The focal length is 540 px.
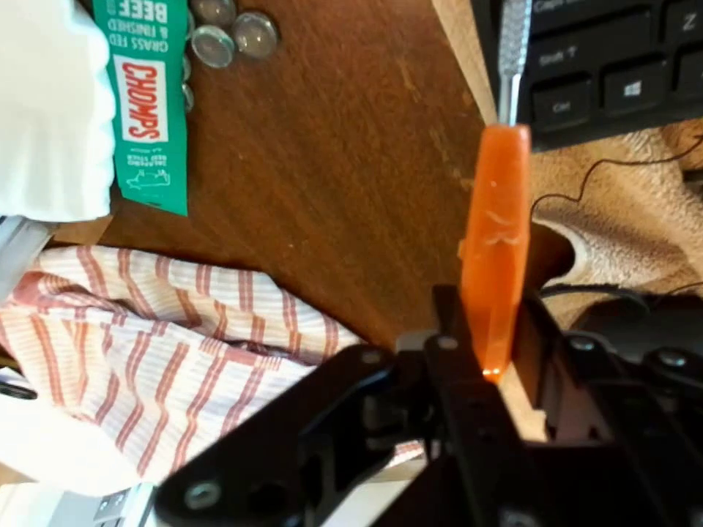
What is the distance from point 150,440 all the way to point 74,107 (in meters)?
0.255

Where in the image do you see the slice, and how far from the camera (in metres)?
[504, 168], 0.146 metres

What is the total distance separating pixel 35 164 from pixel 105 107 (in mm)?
90

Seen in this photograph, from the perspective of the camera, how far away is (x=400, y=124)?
0.257 metres

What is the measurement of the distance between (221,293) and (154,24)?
7.15 inches

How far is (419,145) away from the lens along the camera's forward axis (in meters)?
0.264

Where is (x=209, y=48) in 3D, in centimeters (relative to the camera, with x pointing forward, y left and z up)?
(23.7, 6.1, 9.3)

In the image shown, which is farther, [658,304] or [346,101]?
[658,304]

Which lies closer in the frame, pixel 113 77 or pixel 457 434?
pixel 457 434

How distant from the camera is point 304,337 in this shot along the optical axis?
394 millimetres

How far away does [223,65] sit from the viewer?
24.2cm

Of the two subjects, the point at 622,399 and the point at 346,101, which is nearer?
the point at 622,399

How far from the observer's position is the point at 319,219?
1.031 feet

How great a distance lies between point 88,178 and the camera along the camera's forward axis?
0.261 metres

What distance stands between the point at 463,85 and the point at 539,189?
63 millimetres

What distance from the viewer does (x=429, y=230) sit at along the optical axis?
1.007ft

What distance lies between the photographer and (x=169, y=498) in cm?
8.1

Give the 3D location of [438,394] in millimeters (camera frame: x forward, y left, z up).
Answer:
(106, -17, -26)
